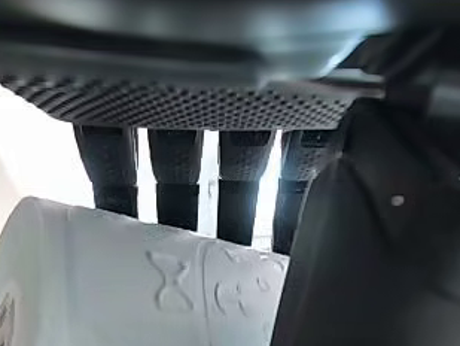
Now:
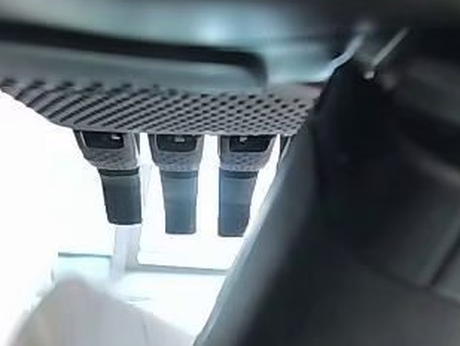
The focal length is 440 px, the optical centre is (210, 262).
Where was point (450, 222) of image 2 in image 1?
on the gripper
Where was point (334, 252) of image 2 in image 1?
on the gripper
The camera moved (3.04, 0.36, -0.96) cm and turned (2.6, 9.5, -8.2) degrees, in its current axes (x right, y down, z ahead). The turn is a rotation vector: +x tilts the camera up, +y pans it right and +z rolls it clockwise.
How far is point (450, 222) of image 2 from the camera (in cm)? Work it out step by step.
Match in image 1: it moves with the camera, so can't triangulate
Depth ≈ 4.4 cm
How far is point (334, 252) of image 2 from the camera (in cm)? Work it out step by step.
Match in image 1: it moves with the camera, so can't triangulate
Depth ≈ 4.9 cm
